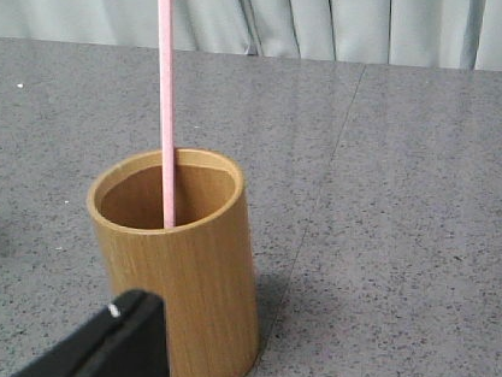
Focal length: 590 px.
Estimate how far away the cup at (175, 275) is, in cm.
31.0
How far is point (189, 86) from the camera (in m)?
0.724
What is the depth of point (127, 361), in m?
0.097
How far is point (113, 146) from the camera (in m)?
0.608
